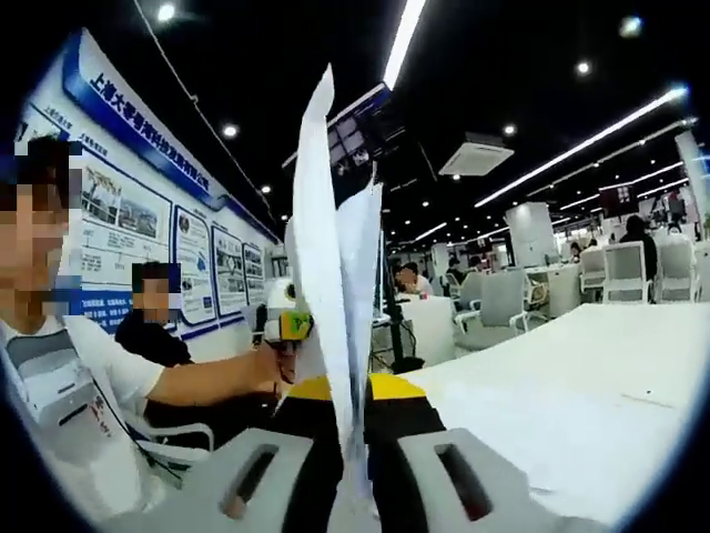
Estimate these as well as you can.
Q: What's the 3D distance point (200, 331) to point (240, 295)? Answer in a sentence.
A: The estimated distance from point (240, 295) to point (200, 331) is 1.2 m.
Q: depth from camera for point (240, 295)
Answer in a sentence.
A: Looking through the camera, point (240, 295) is about 3.0 m away.
Q: Camera distance of point (489, 260)? Answer in a sentence.
A: From the look of it, point (489, 260) is 4.5 m from the camera.
Q: Guess how far point (200, 331) is from the lens. Answer in a sentence.
A: The range from the camera to point (200, 331) is 1.8 m.
Q: At what distance from the camera does point (449, 161) appear? Answer in a sentence.
A: Point (449, 161) lies at roughly 2.8 m from the camera.
Q: Camera distance of point (473, 132)? Answer in a sentence.
A: From the look of it, point (473, 132) is 2.4 m from the camera.
Q: How far is point (280, 219) from me, looking through this camera? Answer in a sentence.
A: The z-distance from the camera to point (280, 219) is 5.2 m.
Q: Find the depth of point (215, 244). Answer in a sentence.
A: Point (215, 244) is at a depth of 2.4 m.
